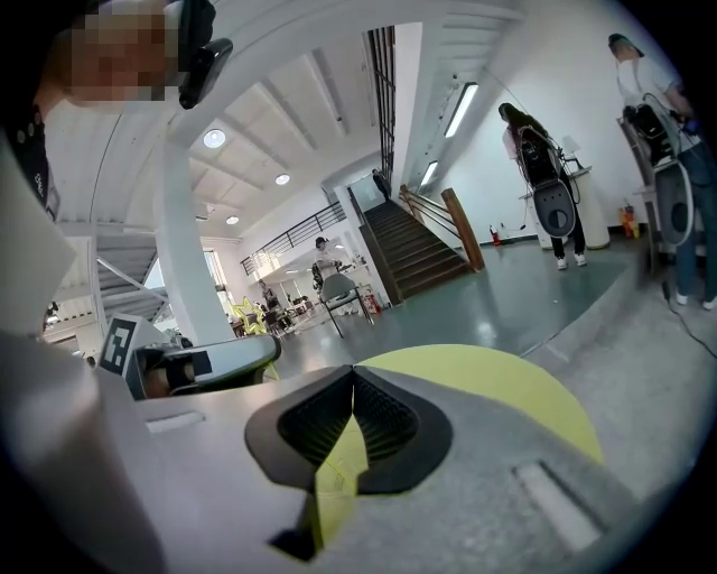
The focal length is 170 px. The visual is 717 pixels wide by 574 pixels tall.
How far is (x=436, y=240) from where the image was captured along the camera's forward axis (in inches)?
120.92

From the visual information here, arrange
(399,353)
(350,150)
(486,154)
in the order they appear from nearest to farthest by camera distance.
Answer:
1. (399,353)
2. (486,154)
3. (350,150)

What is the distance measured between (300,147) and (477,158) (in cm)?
611.1

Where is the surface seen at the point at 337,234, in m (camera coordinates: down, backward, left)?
(-1.870, -6.320, 0.712)

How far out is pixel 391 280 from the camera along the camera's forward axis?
2.451 meters

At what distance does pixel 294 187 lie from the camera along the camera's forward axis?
252.67 inches

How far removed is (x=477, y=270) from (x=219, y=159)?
754.3cm

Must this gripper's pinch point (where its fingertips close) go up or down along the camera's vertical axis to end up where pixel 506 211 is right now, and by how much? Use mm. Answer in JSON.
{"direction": "up", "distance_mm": 1357}

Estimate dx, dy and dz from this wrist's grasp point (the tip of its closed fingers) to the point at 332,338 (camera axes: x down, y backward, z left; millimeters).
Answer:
(707, -2193, 332)

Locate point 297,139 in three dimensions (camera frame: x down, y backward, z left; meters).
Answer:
(-5.270, -4.915, 2.152)

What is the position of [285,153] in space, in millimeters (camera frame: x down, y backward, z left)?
(-4988, -5253, 2716)

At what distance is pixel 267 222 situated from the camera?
270.33 inches

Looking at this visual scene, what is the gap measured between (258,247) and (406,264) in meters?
6.846

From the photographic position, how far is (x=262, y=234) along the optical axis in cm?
696.4

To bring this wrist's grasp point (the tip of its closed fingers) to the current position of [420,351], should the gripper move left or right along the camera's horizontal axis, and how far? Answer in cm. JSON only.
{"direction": "right", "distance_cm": 17.6}

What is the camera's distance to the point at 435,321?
1.499 meters

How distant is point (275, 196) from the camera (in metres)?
6.561

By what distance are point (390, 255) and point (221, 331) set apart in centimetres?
321.2

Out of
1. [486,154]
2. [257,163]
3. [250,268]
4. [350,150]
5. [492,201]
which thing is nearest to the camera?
[486,154]

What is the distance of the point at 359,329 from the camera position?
2189 millimetres

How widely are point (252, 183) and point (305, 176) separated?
2228 millimetres

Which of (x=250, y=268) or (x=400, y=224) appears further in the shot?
(x=250, y=268)

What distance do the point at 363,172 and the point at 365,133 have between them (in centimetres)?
167.3

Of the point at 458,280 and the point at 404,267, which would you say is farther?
the point at 404,267

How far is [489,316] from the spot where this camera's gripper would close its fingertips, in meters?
1.473

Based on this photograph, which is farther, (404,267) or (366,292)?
(404,267)

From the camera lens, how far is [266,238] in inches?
273.74
